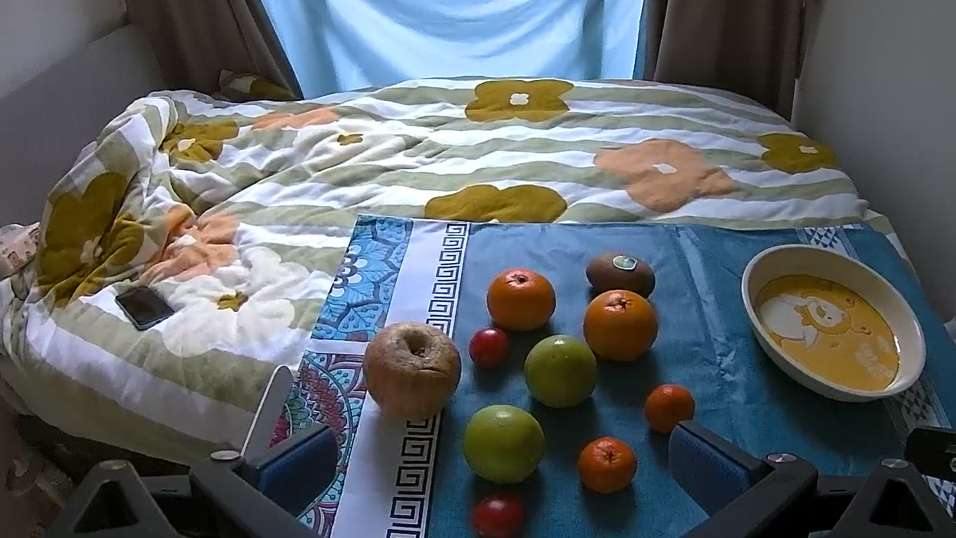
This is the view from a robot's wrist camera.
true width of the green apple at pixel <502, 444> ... 5.4 cm
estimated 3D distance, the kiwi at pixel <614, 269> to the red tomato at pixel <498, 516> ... 24.7 cm
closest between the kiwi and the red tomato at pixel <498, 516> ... The red tomato
